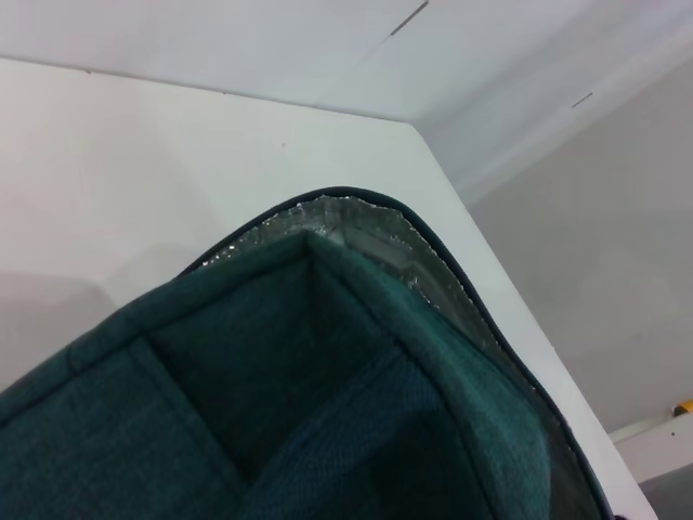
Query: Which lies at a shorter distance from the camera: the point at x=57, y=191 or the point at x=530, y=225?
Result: I'd say the point at x=57, y=191.
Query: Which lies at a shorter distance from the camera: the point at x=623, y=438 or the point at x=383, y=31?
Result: I'd say the point at x=383, y=31.
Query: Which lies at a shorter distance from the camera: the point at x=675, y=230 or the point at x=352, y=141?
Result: I'd say the point at x=352, y=141.
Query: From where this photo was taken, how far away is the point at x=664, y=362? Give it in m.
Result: The camera is 1.60 m from the point at x=664, y=362.
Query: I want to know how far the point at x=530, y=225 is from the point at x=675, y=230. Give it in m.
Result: My estimate is 0.32 m.
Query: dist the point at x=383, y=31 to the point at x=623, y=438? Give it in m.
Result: approx 1.52 m
